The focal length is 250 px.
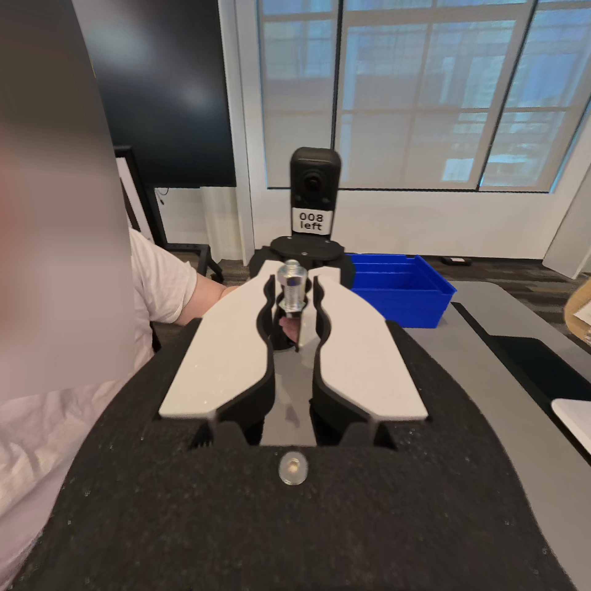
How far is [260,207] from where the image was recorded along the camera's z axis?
285.4cm

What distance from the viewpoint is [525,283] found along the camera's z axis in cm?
244.3

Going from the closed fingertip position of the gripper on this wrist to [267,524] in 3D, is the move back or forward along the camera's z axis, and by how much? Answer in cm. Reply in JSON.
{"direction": "back", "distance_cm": 10.1}

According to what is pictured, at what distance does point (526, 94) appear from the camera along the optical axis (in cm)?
224.6

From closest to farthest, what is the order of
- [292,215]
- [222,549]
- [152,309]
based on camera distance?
[222,549] → [292,215] → [152,309]

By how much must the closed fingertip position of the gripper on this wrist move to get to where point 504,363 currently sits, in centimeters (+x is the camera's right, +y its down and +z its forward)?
(39.0, 13.8, 32.0)

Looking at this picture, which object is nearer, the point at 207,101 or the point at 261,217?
the point at 207,101

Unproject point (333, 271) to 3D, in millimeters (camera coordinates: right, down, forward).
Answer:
(33, -20, 213)

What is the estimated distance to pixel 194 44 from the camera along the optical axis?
124.0 cm

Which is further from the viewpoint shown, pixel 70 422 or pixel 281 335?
pixel 281 335

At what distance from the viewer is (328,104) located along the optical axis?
2423 millimetres

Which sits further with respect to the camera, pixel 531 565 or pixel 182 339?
pixel 182 339

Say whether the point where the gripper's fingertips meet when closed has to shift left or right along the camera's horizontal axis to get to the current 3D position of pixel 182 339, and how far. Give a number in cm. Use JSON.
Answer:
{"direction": "left", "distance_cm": 3.7}

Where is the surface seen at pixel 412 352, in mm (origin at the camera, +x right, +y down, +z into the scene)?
(38, 18, 80)

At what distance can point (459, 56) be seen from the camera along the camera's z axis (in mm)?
2174

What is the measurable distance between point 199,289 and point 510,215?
344.3 centimetres

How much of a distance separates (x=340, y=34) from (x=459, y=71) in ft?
3.65

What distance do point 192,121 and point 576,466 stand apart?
1.85 meters

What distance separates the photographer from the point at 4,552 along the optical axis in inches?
8.63

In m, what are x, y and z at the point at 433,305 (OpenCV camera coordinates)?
(0.289, 0.020, 0.517)

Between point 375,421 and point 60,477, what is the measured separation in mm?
365

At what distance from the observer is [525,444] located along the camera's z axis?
1.092 ft

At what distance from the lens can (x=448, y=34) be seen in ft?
6.95

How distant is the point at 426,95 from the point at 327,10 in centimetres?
112.2

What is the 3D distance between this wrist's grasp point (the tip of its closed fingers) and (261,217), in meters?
2.94

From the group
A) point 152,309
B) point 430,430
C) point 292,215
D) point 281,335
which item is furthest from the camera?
point 281,335

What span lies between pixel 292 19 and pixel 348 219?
178.9cm
